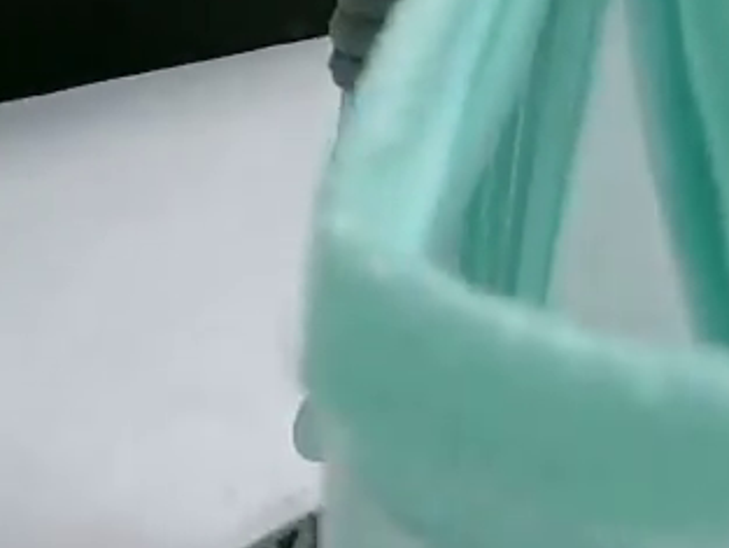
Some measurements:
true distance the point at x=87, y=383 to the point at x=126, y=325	20 mm.
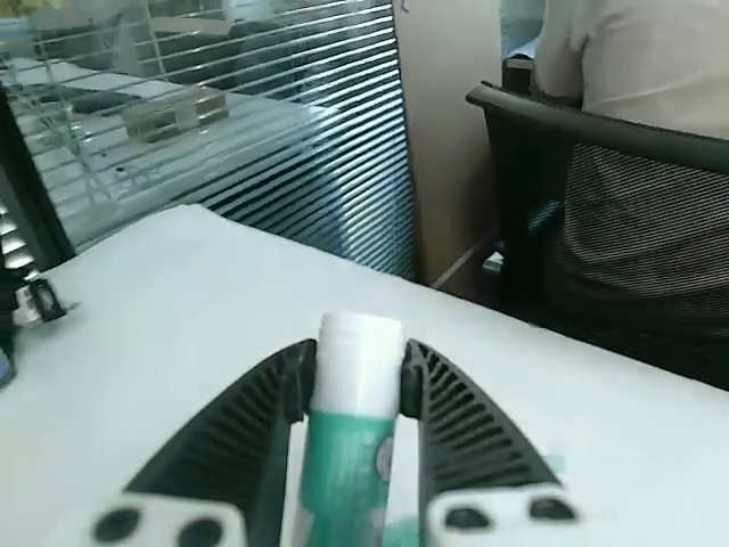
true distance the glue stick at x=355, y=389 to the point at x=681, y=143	437 mm.
